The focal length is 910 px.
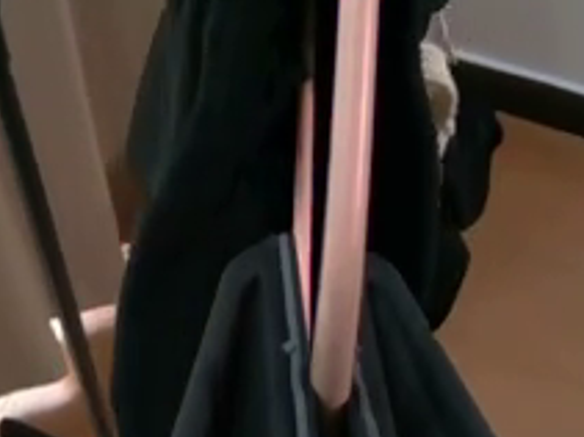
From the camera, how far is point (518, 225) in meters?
1.576

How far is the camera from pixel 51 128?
103.5 centimetres

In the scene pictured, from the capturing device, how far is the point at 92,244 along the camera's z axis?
1186 millimetres

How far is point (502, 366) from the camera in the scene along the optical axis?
4.519ft

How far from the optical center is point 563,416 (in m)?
1.314

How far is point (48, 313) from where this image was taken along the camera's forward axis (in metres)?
1.142

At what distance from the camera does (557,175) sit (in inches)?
65.40

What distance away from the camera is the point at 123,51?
42.71 inches

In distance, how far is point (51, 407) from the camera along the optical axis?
129.5 centimetres
